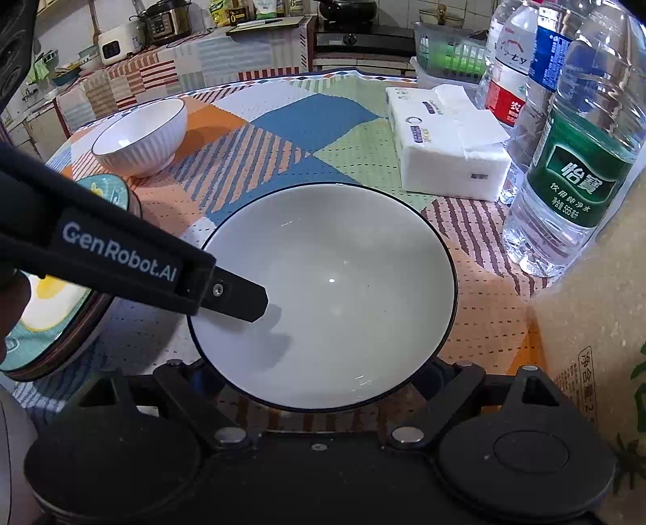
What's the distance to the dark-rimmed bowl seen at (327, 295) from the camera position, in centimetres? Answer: 16 centimetres
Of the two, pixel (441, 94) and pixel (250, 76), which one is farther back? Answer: pixel (250, 76)
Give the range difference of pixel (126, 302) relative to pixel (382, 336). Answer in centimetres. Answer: 6 centimetres
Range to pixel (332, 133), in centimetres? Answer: 30 centimetres
